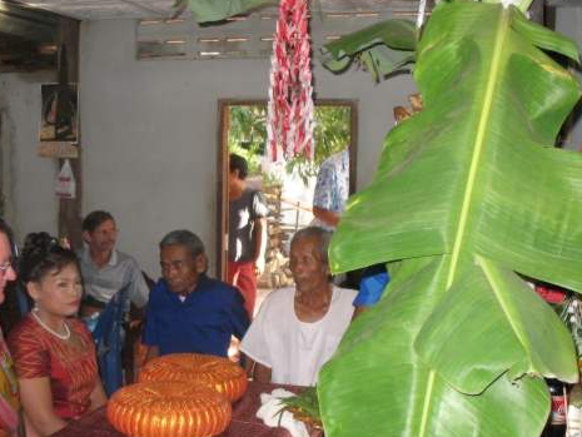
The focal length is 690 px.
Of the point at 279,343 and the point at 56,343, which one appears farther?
the point at 279,343

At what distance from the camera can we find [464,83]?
126cm

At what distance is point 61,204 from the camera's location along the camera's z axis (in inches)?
256

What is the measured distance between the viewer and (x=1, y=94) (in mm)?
6700

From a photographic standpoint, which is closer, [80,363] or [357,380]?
[357,380]

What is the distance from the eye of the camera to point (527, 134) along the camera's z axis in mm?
1211

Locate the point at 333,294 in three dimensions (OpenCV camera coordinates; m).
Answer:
(0.23, 0.41, 3.68)

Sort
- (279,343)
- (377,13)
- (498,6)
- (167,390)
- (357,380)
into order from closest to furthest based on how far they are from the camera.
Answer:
(357,380)
(498,6)
(167,390)
(279,343)
(377,13)

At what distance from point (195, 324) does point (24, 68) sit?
12.3ft

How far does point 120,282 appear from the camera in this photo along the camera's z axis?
5.09m

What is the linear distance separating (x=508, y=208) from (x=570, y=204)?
0.11 m

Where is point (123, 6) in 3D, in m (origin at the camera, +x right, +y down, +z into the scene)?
(-1.39, -1.75, 5.74)

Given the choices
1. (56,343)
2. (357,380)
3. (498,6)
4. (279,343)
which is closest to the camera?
(357,380)

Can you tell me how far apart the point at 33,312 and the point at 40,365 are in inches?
10.3

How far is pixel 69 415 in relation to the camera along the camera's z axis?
2940 mm

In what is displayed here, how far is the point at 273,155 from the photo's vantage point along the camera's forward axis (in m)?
3.15

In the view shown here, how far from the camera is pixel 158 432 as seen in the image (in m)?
2.03

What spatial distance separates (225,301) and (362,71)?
2606 mm

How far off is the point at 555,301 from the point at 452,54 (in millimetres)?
1001

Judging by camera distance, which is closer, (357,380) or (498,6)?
(357,380)

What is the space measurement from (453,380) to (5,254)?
1949 millimetres

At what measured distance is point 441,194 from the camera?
3.74 ft

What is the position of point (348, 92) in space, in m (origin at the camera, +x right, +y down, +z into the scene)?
(0.48, -1.06, 5.87)
